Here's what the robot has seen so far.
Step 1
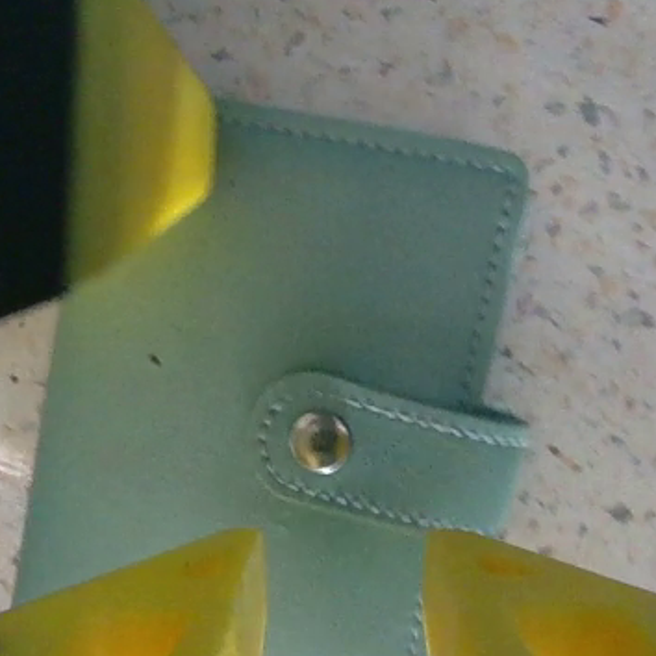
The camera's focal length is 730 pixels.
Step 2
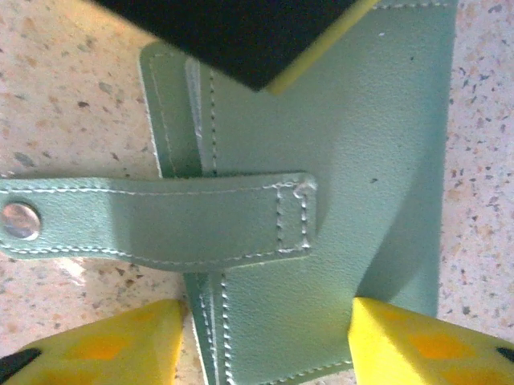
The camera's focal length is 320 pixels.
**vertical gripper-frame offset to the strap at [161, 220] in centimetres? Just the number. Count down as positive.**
-3.4

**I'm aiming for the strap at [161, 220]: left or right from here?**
left

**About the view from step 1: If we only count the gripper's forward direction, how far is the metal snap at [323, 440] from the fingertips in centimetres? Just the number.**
2.8

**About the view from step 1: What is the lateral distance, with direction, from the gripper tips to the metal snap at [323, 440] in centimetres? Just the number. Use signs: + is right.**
-0.3

